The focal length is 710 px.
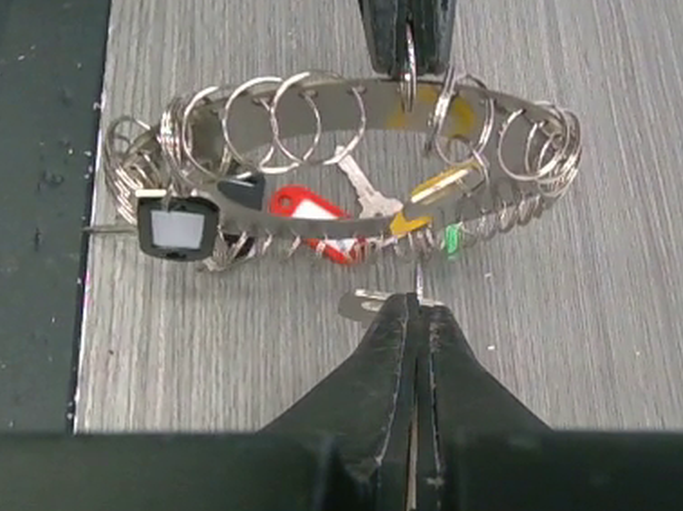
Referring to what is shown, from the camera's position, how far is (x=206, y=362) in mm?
294

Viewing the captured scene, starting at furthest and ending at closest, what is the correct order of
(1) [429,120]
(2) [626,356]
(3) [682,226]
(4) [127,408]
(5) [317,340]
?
(3) [682,226] → (2) [626,356] → (5) [317,340] → (4) [127,408] → (1) [429,120]

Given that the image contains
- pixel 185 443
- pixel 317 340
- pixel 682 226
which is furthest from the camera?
pixel 682 226

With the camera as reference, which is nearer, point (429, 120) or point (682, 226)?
point (429, 120)

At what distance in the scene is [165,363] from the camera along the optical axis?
29.1cm

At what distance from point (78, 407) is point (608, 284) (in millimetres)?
242

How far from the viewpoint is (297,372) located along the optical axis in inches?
11.80

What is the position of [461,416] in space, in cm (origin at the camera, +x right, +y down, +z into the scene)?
(1.4, 1.9, 8.4)

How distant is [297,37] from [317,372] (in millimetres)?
161

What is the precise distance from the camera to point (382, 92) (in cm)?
16.4

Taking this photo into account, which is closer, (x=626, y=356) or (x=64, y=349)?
(x=64, y=349)

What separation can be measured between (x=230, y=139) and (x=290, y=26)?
197mm

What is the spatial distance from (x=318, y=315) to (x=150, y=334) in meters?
0.068

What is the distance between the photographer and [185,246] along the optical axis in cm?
19.6

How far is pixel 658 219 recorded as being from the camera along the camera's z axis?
35.7 centimetres

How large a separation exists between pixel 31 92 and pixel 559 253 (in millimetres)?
247

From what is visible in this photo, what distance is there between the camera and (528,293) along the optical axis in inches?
13.00

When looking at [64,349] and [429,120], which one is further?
[64,349]

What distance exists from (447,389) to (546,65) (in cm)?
31.8

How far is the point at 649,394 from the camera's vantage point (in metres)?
0.328

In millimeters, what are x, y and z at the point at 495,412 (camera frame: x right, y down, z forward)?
(19, 19, 86)

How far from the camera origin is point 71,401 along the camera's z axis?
281 mm

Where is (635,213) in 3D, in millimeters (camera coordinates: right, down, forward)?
(154, -22, 356)
